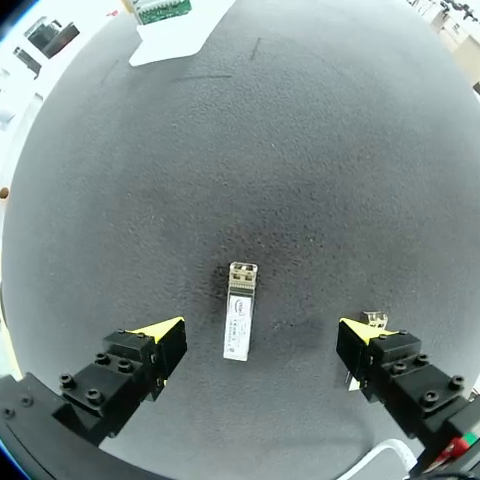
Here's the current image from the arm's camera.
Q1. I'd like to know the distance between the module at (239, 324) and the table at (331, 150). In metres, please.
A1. Approx. 0.117 meters.

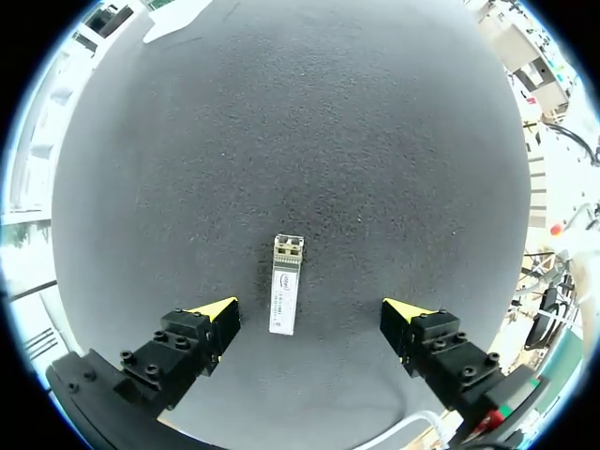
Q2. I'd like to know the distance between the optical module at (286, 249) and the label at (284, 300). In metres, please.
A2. Approx. 0.027 meters.

